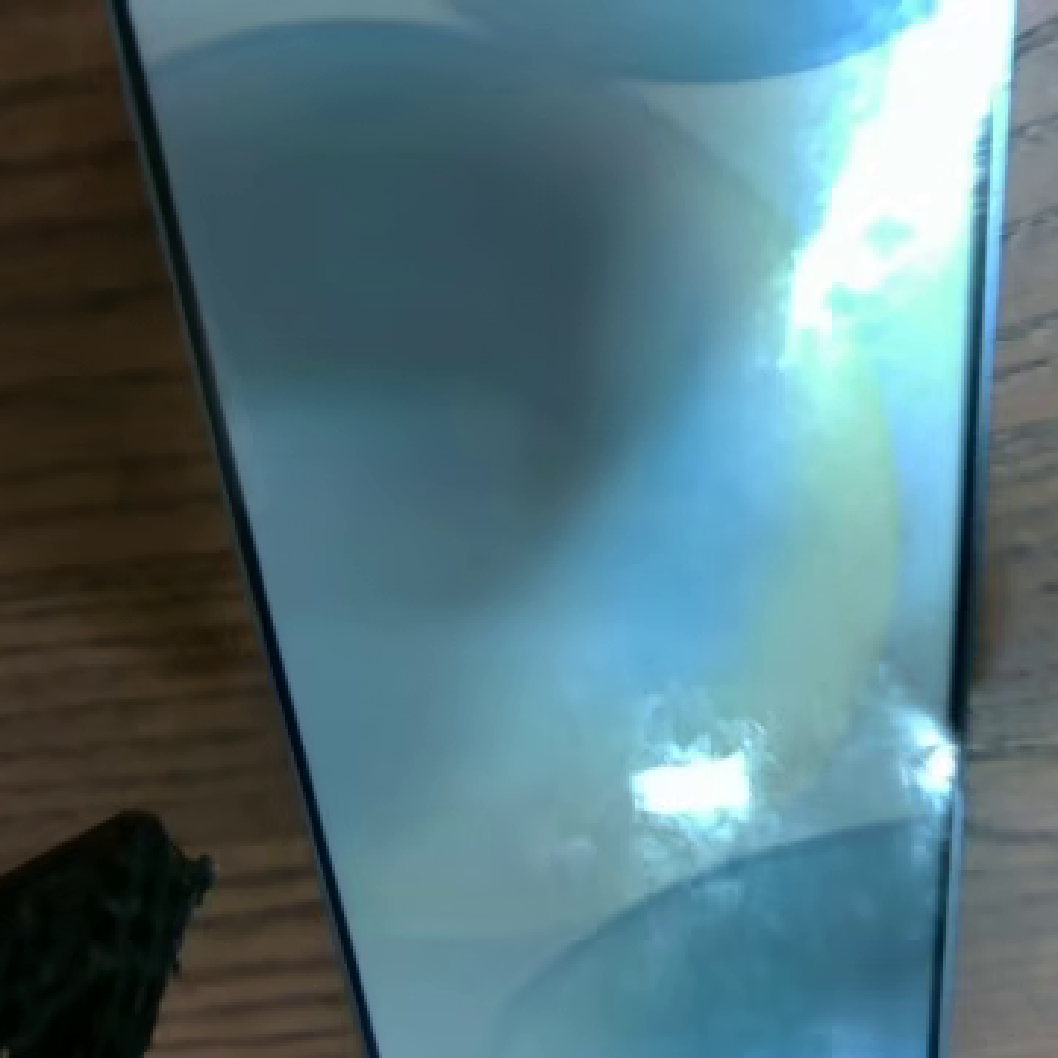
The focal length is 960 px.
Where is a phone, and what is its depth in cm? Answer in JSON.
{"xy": [580, 236], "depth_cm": 8.6}
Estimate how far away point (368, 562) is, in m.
0.10
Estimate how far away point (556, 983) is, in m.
0.12
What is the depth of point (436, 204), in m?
0.09
